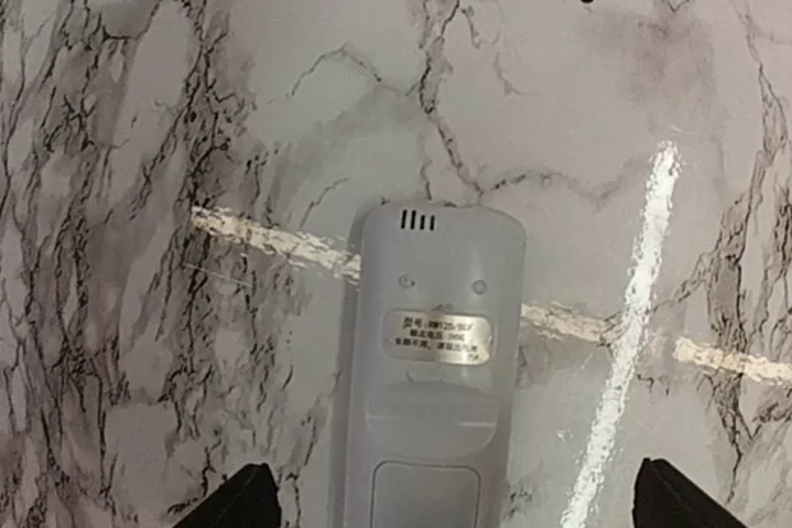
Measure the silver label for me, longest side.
2.7 centimeters
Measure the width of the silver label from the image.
1.2 centimeters
